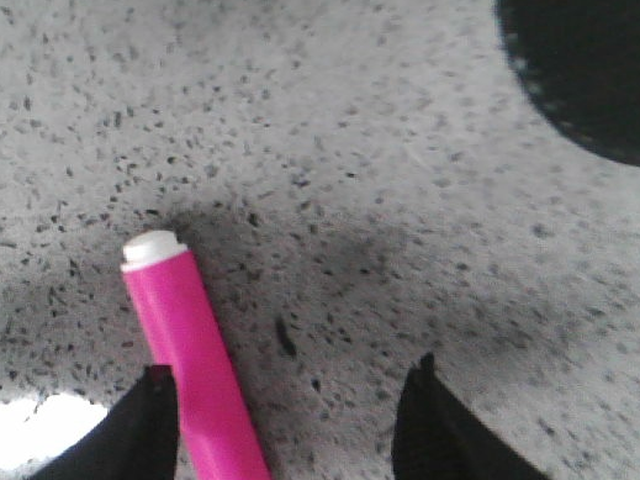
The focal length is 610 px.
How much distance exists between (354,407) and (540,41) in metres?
0.098

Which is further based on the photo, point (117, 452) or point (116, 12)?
point (116, 12)

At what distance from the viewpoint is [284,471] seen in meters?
0.147

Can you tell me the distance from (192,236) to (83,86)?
41 millimetres

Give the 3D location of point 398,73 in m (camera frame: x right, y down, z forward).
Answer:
(0.019, -0.039, 0.145)

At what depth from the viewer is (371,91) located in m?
0.144

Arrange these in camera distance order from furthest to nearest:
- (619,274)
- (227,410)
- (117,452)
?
1. (619,274)
2. (227,410)
3. (117,452)

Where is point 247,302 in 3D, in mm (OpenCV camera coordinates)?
(-17, 15, 143)

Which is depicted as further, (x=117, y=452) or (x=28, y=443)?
(x=28, y=443)

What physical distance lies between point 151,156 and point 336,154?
4.3 centimetres

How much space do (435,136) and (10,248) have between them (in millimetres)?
101

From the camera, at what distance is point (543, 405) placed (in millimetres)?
157

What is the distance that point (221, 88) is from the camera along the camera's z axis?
5.45 inches

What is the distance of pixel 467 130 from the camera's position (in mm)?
148

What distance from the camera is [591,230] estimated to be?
156 millimetres

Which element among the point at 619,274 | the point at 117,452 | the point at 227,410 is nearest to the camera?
the point at 117,452

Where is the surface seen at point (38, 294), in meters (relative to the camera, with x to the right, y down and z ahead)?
(-0.063, 0.012, 0.135)

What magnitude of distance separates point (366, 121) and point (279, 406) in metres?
0.071

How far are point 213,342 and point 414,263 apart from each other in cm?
5.2

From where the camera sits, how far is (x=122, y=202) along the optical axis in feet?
0.448

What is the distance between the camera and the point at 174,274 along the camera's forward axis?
127 mm

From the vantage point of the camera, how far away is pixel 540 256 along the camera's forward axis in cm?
15.4

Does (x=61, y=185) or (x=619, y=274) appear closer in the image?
(x=61, y=185)
